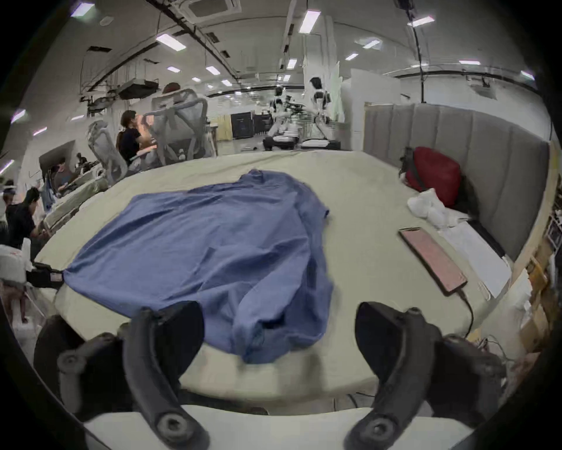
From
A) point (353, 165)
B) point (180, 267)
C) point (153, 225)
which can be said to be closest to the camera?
point (180, 267)

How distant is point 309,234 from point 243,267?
122 mm

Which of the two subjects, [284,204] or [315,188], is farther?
[315,188]

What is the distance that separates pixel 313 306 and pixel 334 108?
374.1cm

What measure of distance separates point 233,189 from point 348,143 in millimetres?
3069

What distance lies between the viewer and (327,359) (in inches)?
5.01

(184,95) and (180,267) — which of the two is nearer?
(180,267)

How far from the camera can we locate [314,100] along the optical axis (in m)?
2.23

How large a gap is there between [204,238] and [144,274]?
12.9 cm

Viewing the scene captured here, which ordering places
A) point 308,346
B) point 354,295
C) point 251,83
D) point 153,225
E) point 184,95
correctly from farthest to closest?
point 251,83
point 184,95
point 153,225
point 354,295
point 308,346

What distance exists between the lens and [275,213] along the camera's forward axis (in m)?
0.35

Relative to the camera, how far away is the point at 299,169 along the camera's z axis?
2.077 ft

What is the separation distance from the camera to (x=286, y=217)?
0.33 meters

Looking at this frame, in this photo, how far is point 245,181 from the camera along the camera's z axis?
499 millimetres

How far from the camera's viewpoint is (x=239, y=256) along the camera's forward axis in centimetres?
22.0

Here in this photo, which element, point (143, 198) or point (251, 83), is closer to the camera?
point (143, 198)

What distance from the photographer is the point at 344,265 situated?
22.9cm

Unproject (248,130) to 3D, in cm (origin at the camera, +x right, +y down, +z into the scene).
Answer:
(-135.6, -398.6, 618.6)

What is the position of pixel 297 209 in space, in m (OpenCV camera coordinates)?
(0.035, -0.032, 0.349)

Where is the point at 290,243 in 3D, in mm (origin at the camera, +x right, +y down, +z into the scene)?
(14, 26, 244)

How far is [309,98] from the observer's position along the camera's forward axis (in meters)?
2.23

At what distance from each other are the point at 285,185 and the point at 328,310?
0.37 m

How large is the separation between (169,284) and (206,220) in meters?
0.17
